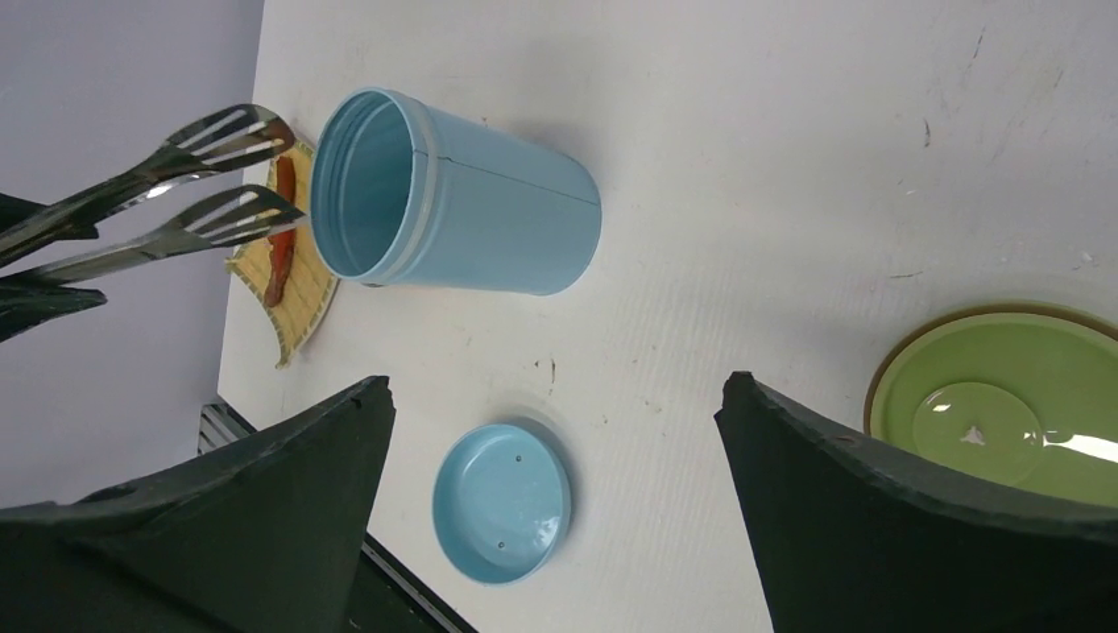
Suppose a bug flipped the camera feed horizontally. Would the blue lid near <502, 488> then show up to the right or left of the green lid near <992, 401>? -> Right
Suppose each object is pasted where the other one was. Is the blue lid near <502, 488> now to the left or right of the green lid near <992, 401>? -> Right
If the photo were a map with north at the top, would the blue lid near <502, 488> be south of the light-blue cylinder near <455, 207>? -> Yes
If the blue lid near <502, 488> were moved to exactly where the green lid near <992, 401> is, would it look bigger in the photo? -> Yes
Towing the green lid near <992, 401> and the blue lid near <502, 488> away from the lens together, is the green lid near <992, 401> the trailing one? -> Yes
